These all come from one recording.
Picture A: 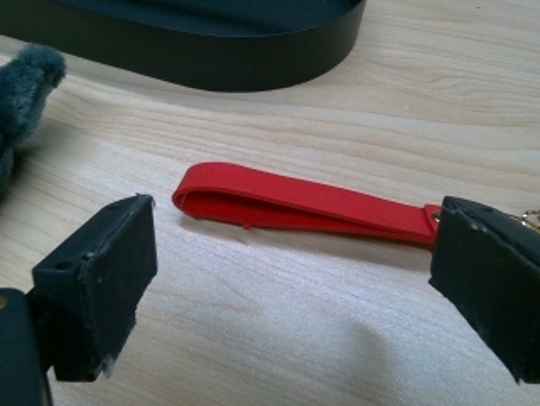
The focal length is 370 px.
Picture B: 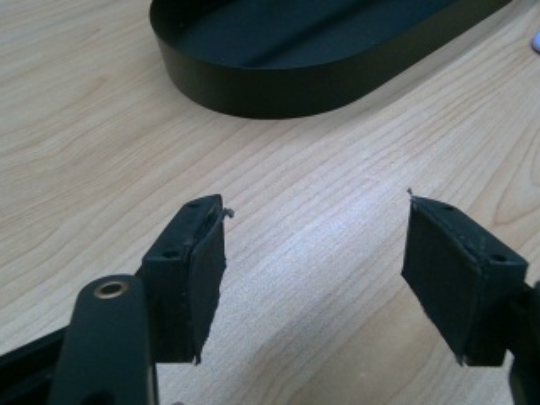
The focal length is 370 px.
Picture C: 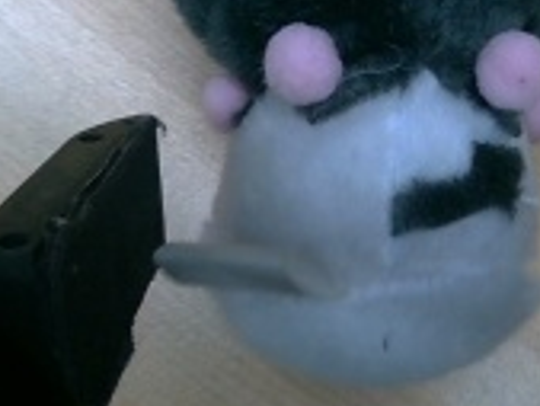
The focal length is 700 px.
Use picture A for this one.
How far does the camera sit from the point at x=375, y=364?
Roughly 11.4 centimeters from the viewpoint.
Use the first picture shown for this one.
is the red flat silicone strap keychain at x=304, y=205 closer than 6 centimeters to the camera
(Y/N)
N.
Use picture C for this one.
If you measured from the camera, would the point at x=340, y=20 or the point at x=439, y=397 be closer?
It looks like the point at x=340, y=20 is nearer.
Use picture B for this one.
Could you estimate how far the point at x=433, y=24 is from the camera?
About 20.4 centimeters.
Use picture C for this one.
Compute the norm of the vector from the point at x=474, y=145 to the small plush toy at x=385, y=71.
Straight line: 1.5 centimeters.
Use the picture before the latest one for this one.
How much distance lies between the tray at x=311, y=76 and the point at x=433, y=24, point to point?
Around 8.6 centimeters, point to point.
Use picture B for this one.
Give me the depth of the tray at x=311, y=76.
Around 17.9 centimeters.
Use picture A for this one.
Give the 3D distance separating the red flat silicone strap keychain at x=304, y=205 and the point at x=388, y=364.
Best guess: 5.6 centimeters.
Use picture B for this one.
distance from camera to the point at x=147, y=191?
Its depth is about 17.4 centimeters.
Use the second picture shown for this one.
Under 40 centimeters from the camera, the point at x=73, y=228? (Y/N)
Y.
